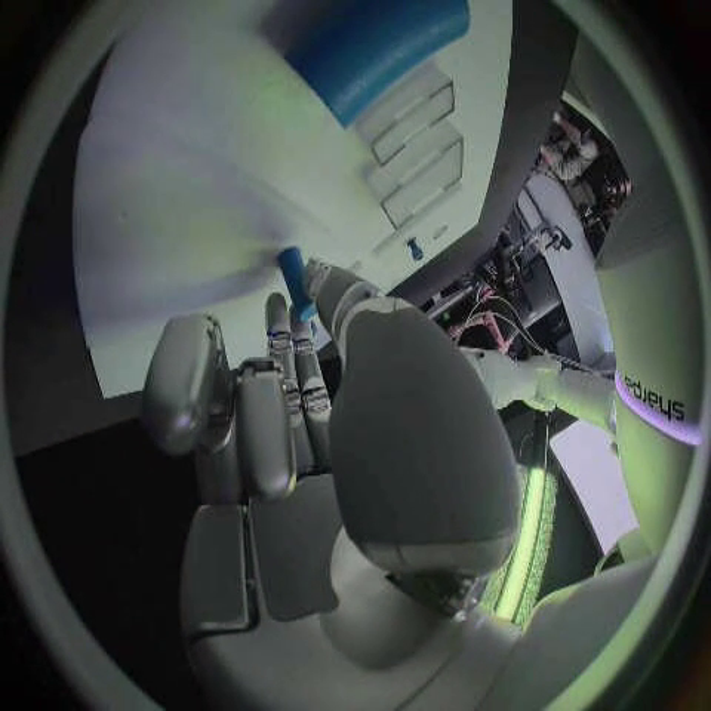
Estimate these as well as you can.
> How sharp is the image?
Somewhat soft and grainy
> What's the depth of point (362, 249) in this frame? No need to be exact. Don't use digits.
Nineteen centimetres
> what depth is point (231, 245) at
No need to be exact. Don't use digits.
Ten centimetres
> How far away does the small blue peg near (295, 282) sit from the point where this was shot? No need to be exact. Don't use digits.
Twelve centimetres
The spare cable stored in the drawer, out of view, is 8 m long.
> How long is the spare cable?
8 m
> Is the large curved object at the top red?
No, it is blue.
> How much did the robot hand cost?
I can't tell the robot hand's price from a photo.
